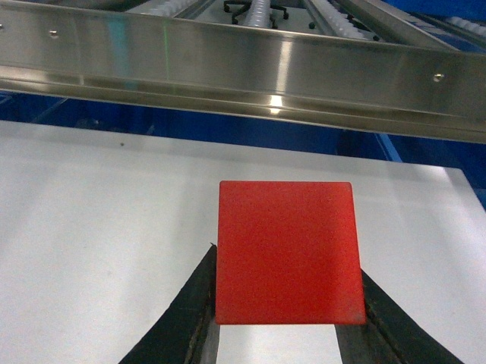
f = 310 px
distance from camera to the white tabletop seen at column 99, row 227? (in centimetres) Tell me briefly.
The white tabletop seen at column 99, row 227 sits about 33.9 cm away.

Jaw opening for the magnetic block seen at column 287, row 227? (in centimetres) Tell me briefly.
Approximately 3.5 cm.

